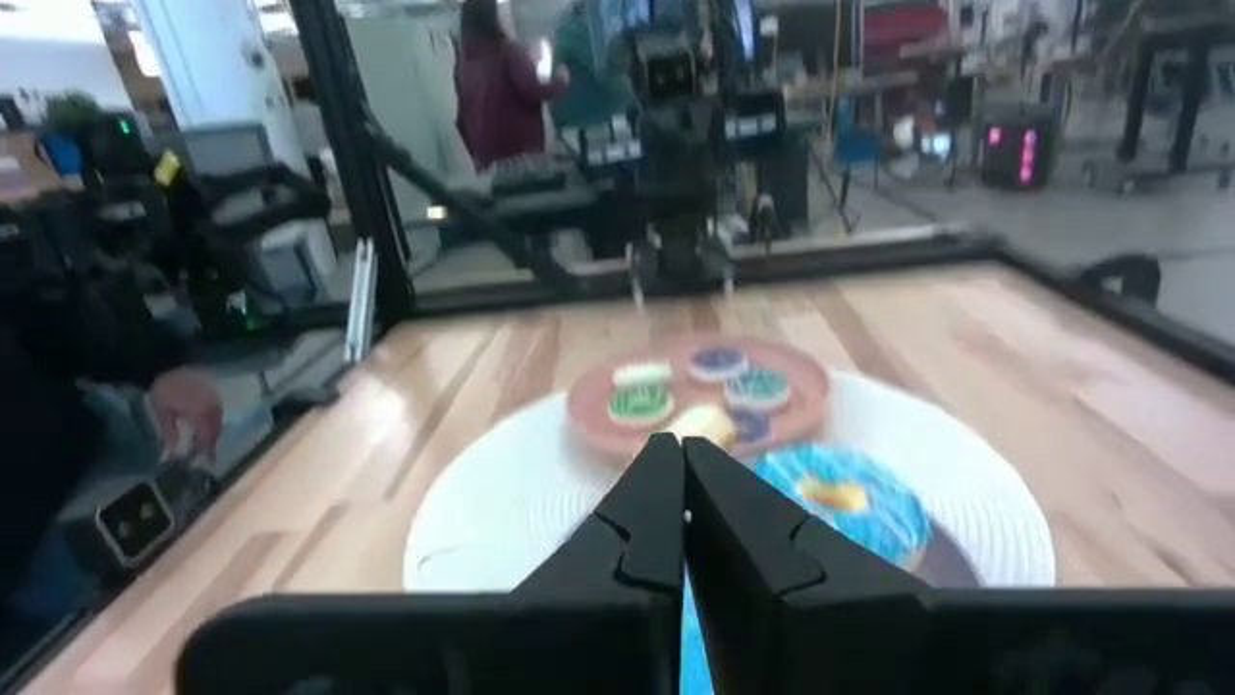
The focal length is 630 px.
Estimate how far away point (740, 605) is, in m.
0.071
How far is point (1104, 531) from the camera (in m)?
0.317
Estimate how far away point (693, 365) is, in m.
0.517
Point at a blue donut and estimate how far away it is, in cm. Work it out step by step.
Pixel: (890, 528)
Edges: (786, 448), (926, 544)
Size in pixels = sqrt((926 - 786)^2 + (544 - 448)^2) = 170 px
Physical size: about 7.3 cm
Distance from the camera = focal length * physical size / size in pixels = 630 * 7.3 / 170 = 27.1 cm
